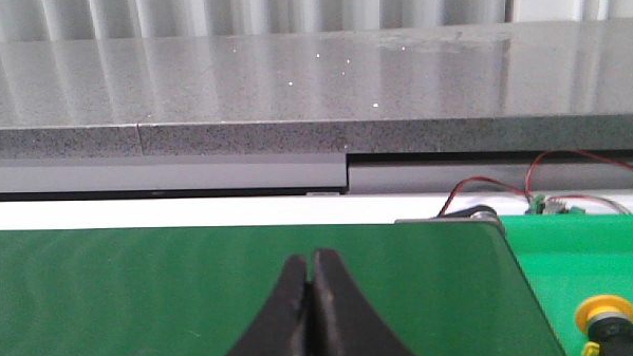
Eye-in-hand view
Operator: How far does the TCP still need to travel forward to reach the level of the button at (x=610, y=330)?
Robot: Around 7.0 in.
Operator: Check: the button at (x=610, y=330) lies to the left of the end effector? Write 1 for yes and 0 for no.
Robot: 0
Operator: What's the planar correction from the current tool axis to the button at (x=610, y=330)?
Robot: 7.5 in right, then 6.1 in down.
